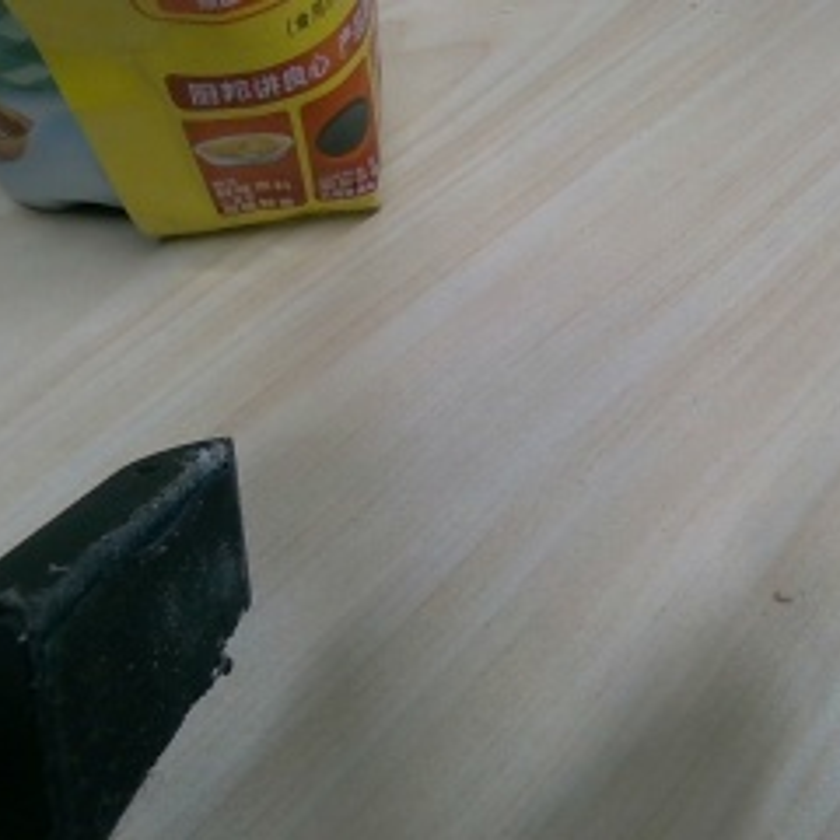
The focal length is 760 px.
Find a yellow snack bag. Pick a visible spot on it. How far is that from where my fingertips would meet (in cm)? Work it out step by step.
Where the fingertips would meet: pixel (597, 470), depth ≈ 11.4 cm
Yellow snack bag: pixel (218, 89), depth ≈ 11.2 cm
Ahead = object depth − fingertip depth = 11.2 − 11.4 = -0.2 cm
Right of the fingertips ≈ -5.6 cm
Down from the fingertips ≈ -5.6 cm
Distance = √(ahead² + right² + down²) = √((-0.2)² + (-5.6)² + (-5.6)²) = 7.9 cm
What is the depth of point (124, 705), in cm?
6.5
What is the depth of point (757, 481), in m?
0.14
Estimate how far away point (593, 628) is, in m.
0.12
